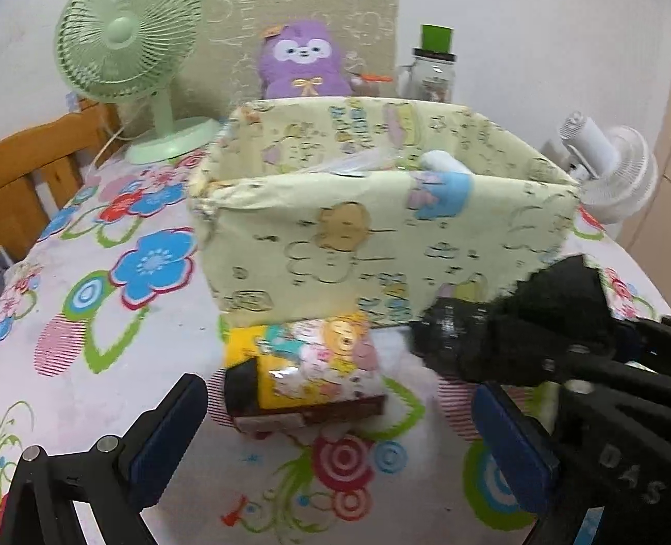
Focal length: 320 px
Q: Am I right that the spot at (378,339) is closer to the camera than the cartoon-printed tissue pack located at (306,372), or not?
A: no
Q: What's the z-distance of the spot at (302,224) from the camera (centimetres)?
A: 11.9 cm
Q: How far from the cartoon-printed tissue pack located at (306,372) is the spot at (64,288) (centimetres)?
A: 24.2 cm
Q: In three-dimensional space, how far apart are the spot at (378,339) and the spot at (302,224) (centimetres)?
A: 9.0 cm
Q: What's the z-distance of the spot at (455,532) from the camera (centimetres)?
A: 9.8 cm
Q: is the camera less than 20 cm away from the spot at (491,521)
A: yes
Q: Checking: how far is the spot at (64,288) from my camera right now (centimetres)?
A: 20.7 cm
Q: I want to know how far the spot at (256,278) is from the camera. Use centimetres.
A: 13.7 cm
